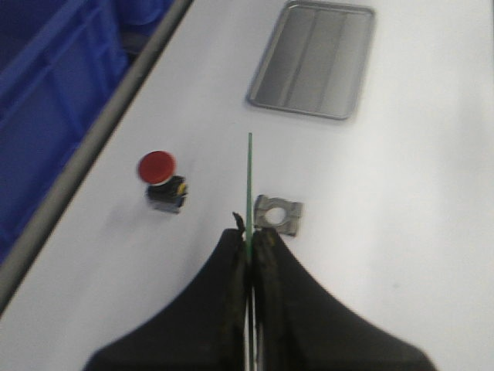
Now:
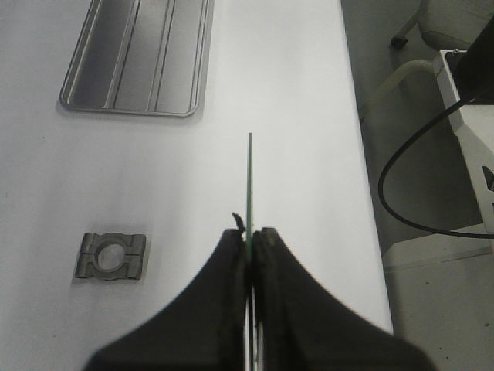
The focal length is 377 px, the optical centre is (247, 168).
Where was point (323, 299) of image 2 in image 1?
on the gripper
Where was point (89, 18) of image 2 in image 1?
[273, 38]
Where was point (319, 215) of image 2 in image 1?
[459, 216]
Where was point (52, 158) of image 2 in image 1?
[238, 138]
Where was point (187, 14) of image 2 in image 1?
[351, 37]
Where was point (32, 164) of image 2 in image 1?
[224, 140]
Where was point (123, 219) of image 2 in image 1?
[286, 190]
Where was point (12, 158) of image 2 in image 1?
[211, 135]
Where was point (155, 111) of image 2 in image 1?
[318, 112]
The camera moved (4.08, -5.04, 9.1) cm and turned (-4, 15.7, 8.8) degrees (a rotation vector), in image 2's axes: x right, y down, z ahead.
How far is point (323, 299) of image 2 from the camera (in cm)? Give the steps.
Match in image 1: it moves with the camera, so can't triangulate
Estimated depth ~ 8.0 cm
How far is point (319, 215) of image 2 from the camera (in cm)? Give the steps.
Match in image 1: (459, 216)
Lens distortion: small
Without the rotation = (459, 216) rotated by (4, -15.7, -8.8) degrees = (341, 164)
Disparity in y = 164 - 215 = -51 px
Pixels from centre = 164 - 168 = -4 px
Depth = (focal length * move down - pixels from centre * move ahead) / disparity = (377 * (-5.04) - (-4) * 9.1) / (-51) = (-1900.08 - (-36.4)) / (-51) = -1863.68 / (-51) = 36.5 cm
